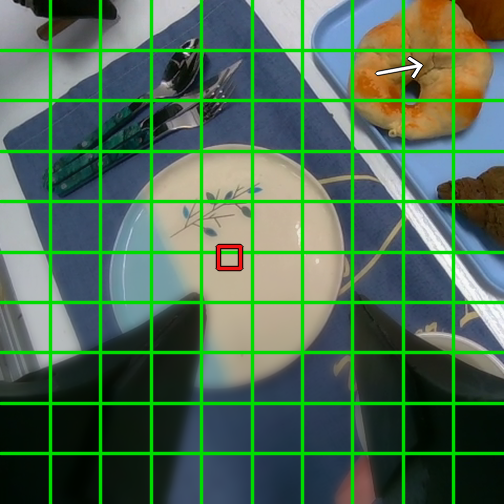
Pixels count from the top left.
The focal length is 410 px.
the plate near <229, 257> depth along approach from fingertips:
13.9 centimetres
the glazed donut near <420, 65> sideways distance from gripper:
10.2 centimetres right
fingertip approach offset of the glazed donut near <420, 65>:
23.3 centimetres
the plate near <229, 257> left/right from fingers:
5.0 centimetres left
